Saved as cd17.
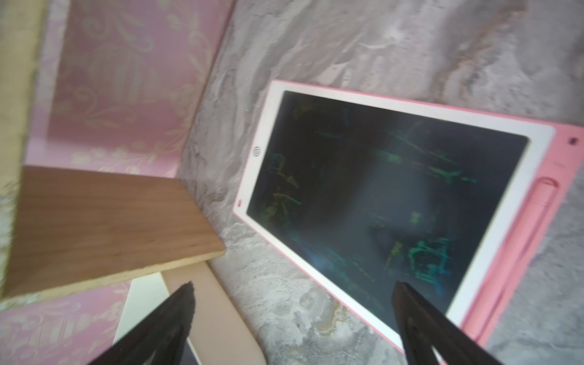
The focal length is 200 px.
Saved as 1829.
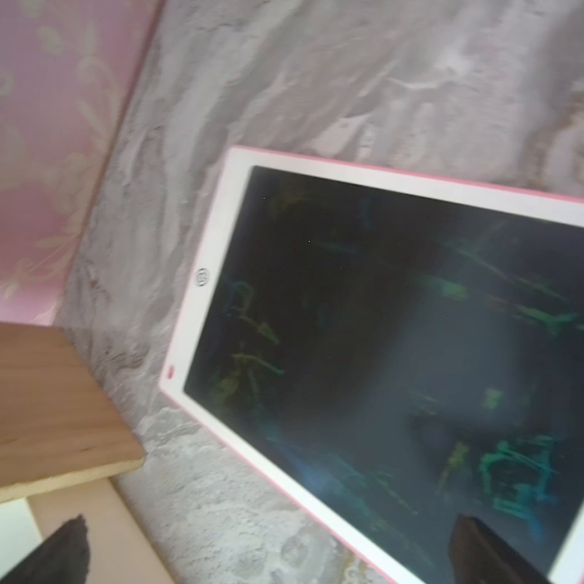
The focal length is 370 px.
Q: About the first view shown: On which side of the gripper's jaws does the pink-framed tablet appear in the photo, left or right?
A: Right
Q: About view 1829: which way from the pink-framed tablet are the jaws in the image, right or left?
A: Left
